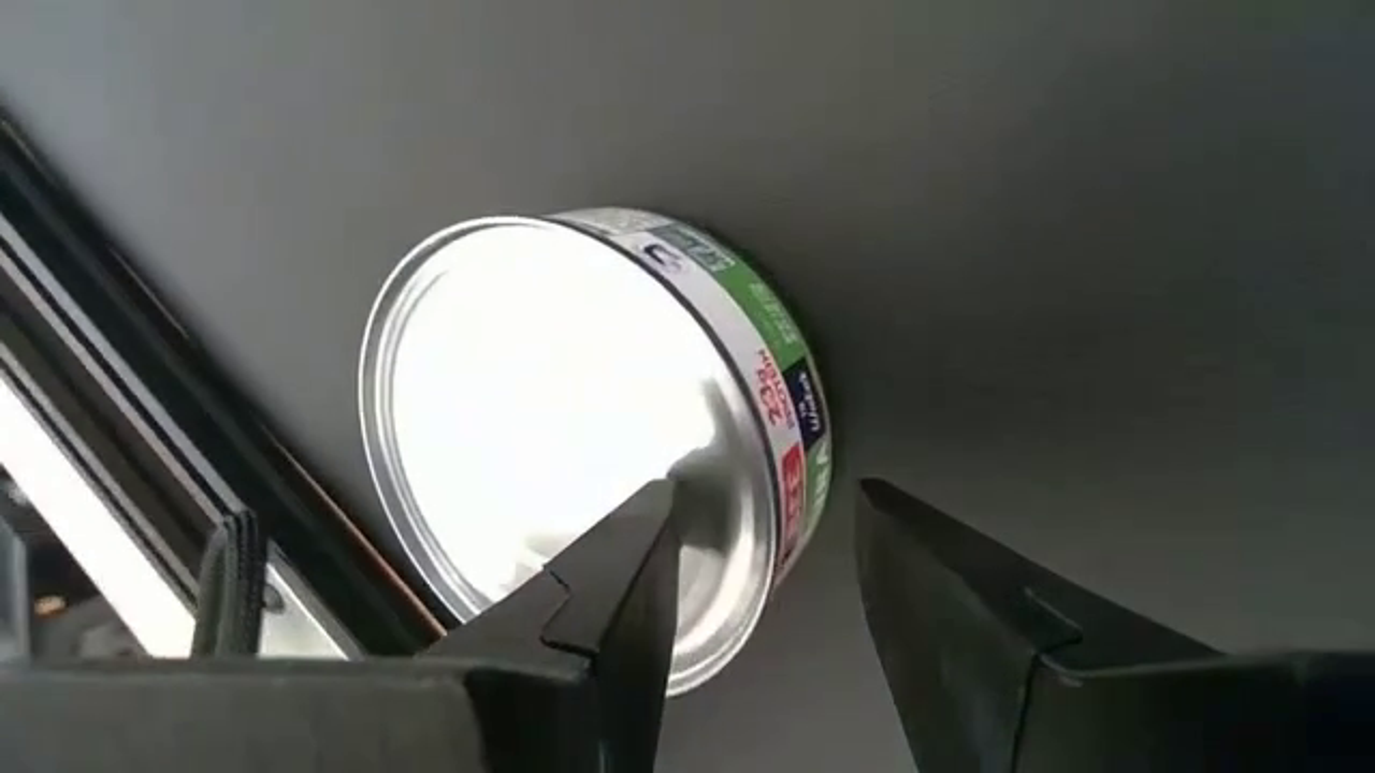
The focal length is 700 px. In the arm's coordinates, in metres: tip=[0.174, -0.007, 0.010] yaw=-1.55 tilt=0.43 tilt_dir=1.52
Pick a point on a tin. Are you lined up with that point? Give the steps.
Tin: pixel (531, 310)
Going straight down, the gripper lands at: (757, 514)
Gap right in the image ≈ -0.037 m
Gap up in the image ≈ 0.030 m
Image right, in the arm's axes = (cos(yaw), sin(yaw)) = (cos(-1.55), sin(-1.55)) = (0.021, -1.000)
Image up, in the arm's axes = (-sin(yaw), cos(yaw)) = (1.000, 0.021)
Move = gap right × image right + gap up × image up = -0.037 × (0.021, -1.000) + 0.030 × (1.000, 0.021) = (0.029, 0.038) m
Target = tip + move = (0.174, -0.007) + (0.029, 0.038) = (0.203, 0.031) m
Distance to move = √(0.029² + 0.038²) = 0.048 m
Lined up (within 0.02 m)? 0.048 ≥ 0.02, so no
